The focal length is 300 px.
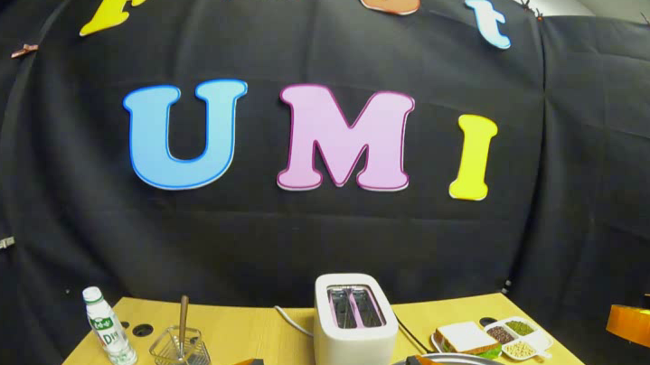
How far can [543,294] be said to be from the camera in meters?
0.70

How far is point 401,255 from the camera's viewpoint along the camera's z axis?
30.60 inches

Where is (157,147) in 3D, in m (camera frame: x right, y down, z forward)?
(-0.424, -0.119, 0.653)

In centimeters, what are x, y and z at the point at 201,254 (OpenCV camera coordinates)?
(-33.6, 20.8, 70.6)

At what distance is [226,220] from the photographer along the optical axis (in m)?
0.71

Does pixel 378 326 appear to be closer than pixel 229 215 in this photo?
Yes

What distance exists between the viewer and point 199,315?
2.003ft

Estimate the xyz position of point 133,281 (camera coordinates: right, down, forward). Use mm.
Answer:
(-563, 295, 660)

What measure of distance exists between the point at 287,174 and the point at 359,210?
0.22 m

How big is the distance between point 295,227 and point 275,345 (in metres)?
0.34

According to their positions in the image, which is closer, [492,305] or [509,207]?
[492,305]

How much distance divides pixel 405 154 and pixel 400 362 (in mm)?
587

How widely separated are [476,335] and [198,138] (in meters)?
0.81

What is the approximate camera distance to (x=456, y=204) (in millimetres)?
785

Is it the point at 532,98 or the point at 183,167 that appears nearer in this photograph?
the point at 183,167

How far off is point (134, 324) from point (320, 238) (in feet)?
1.86

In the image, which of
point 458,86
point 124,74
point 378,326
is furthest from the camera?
point 458,86

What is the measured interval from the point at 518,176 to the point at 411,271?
1.692 feet

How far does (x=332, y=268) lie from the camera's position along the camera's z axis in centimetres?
76.3

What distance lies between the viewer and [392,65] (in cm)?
73.3

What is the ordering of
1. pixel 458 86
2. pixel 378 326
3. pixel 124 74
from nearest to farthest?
1. pixel 378 326
2. pixel 124 74
3. pixel 458 86

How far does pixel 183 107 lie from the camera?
0.66 metres

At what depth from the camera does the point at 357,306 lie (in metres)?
0.46
